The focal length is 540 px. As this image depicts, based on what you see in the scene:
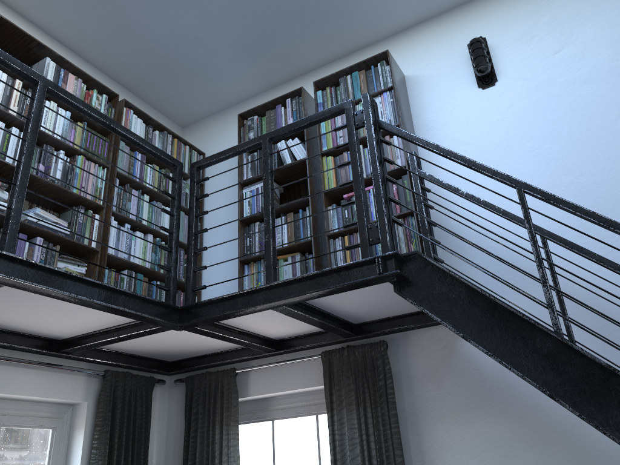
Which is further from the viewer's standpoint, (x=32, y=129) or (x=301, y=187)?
(x=301, y=187)

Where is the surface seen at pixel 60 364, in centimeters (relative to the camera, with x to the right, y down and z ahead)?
(-138, 85, 296)

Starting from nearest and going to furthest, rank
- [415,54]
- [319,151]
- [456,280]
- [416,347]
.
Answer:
[456,280] → [416,347] → [319,151] → [415,54]

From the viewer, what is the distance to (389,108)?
3283mm

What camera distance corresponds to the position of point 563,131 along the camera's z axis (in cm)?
296

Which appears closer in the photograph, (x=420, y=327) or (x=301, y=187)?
(x=420, y=327)

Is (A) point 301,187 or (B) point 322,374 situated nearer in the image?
(B) point 322,374

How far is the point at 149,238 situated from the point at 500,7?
274 cm

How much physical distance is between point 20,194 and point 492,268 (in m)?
2.28

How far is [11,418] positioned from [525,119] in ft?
10.7

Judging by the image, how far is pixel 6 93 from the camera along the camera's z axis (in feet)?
9.63

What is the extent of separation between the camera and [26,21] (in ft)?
11.5

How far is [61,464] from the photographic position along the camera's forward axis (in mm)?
3024

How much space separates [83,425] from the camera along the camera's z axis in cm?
308

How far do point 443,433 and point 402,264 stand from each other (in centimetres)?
106

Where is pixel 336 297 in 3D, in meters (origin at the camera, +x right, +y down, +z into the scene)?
(0.13, 0.42, 2.61)

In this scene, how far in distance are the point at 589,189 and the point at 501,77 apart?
902 millimetres

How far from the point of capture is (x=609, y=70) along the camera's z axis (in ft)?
9.69

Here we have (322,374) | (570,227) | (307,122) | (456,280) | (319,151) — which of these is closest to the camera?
(570,227)

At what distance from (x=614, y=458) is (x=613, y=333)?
0.54 m

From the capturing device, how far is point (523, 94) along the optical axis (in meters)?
3.16

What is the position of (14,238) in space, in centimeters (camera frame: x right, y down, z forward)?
(-110, 10, 199)

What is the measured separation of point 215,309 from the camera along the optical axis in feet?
8.38
